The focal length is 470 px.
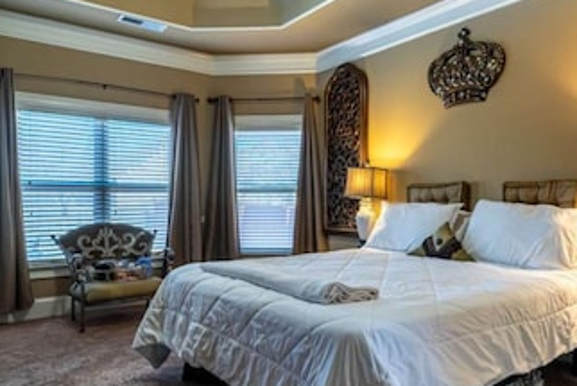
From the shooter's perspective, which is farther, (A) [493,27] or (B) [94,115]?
(B) [94,115]

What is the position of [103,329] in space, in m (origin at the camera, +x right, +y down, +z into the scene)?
(-1.55, 1.20, 4.48)

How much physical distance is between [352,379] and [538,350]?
3.73 feet

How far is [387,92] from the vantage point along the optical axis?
15.4ft

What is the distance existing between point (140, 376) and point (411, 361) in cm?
219

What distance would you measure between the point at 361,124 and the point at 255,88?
1511 mm

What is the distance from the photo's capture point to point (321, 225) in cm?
538

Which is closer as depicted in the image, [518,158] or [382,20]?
[518,158]

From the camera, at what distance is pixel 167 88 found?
5696 mm

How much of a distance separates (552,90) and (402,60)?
5.50 feet

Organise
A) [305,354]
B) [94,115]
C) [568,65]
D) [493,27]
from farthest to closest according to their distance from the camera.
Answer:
[94,115]
[493,27]
[568,65]
[305,354]

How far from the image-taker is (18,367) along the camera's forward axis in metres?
3.58

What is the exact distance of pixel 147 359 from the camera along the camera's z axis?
3342 mm

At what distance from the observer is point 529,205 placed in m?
3.03

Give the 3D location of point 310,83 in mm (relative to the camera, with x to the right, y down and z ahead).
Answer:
(325, -1295, 5670)

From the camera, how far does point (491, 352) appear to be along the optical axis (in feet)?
6.21

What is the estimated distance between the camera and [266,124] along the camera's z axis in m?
5.77

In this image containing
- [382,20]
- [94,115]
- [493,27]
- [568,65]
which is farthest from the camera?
[94,115]

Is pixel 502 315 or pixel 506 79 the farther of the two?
pixel 506 79

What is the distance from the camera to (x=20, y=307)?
4.81 metres

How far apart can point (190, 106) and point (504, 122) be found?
11.5ft

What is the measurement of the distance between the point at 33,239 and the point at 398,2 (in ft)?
13.5

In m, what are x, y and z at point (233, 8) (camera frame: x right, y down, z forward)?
(-0.48, -1.86, 4.99)
